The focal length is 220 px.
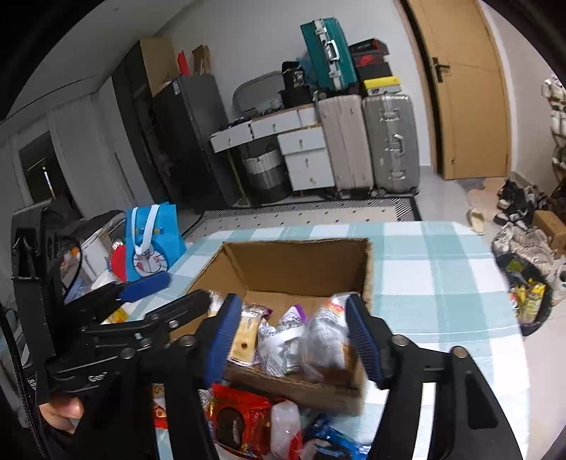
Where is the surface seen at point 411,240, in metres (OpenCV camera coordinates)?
(0.205, -0.008, 0.337)

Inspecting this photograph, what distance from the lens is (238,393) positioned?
0.16 m

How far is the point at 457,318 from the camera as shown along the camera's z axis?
0.20 metres

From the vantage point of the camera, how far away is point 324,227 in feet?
1.59

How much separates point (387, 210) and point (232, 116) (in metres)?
1.90

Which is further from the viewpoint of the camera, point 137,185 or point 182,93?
point 137,185

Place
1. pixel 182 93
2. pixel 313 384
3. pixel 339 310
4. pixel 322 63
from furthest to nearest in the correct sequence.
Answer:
pixel 182 93
pixel 322 63
pixel 339 310
pixel 313 384

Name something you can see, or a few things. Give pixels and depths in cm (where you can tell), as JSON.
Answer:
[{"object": "white chip bag", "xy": [327, 339]}, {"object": "yellow cracker pack", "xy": [244, 339], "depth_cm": 21.4}, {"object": "blue Doraemon bag", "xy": [154, 240], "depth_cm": 53.2}, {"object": "open cardboard box", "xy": [293, 265], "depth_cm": 28.3}]

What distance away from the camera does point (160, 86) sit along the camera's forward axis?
5.066 feet

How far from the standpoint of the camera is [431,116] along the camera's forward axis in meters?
1.49

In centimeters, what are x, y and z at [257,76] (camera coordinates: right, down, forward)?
(-36.2, -172.2, 171.3)

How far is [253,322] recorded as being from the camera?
0.746ft

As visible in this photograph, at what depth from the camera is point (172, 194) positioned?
7.730 feet

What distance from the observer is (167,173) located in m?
2.20

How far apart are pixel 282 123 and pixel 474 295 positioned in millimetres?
1700

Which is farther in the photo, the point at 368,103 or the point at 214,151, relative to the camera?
the point at 214,151

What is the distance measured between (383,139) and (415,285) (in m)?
1.44

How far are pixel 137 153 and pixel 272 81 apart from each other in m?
1.93
